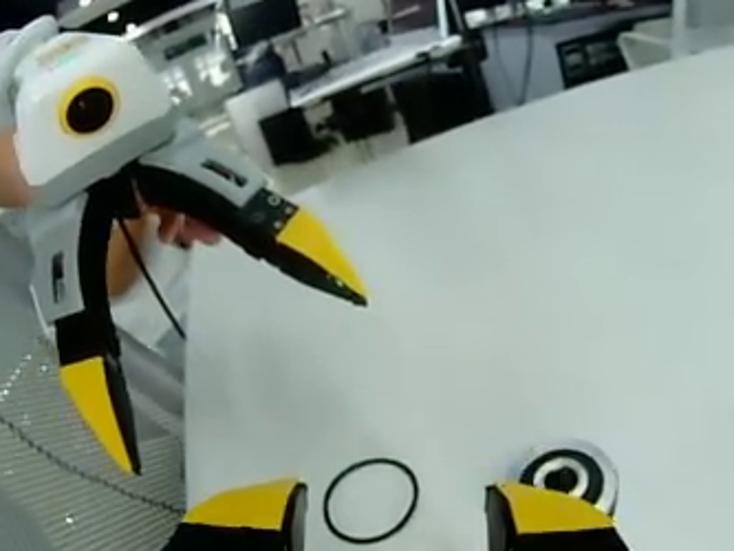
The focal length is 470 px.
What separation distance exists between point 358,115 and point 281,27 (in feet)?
2.781

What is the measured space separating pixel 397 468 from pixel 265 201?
0.133 m

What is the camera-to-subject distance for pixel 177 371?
1.064 ft

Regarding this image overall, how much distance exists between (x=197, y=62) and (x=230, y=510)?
4530 millimetres

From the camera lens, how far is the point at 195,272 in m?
0.466

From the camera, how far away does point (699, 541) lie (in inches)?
4.48

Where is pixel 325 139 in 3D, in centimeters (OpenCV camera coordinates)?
(-31.1, -97.7, 326.9)

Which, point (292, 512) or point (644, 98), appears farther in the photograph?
point (644, 98)

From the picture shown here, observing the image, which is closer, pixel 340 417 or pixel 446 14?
pixel 340 417

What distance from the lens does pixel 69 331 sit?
16.3cm

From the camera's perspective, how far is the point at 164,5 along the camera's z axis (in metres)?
3.748

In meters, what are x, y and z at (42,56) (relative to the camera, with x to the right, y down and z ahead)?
(-0.139, -0.090, 0.145)

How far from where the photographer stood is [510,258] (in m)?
0.305

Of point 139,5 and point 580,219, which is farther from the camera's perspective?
point 139,5

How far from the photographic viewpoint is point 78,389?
154 mm

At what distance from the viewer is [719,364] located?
0.171m

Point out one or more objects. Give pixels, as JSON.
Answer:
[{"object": "ring", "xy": [371, 499]}]

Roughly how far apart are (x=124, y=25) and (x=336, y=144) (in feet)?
8.473
